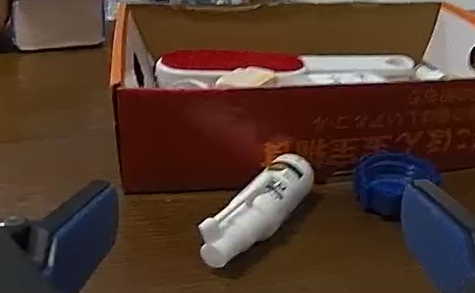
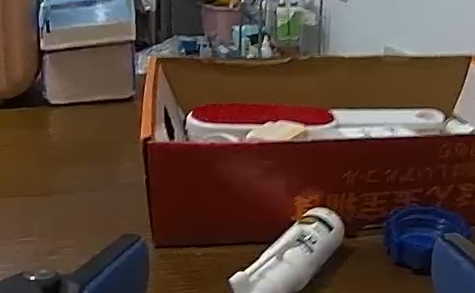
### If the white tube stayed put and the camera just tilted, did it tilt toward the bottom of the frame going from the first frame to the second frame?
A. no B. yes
A

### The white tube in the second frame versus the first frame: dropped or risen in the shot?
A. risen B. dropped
B

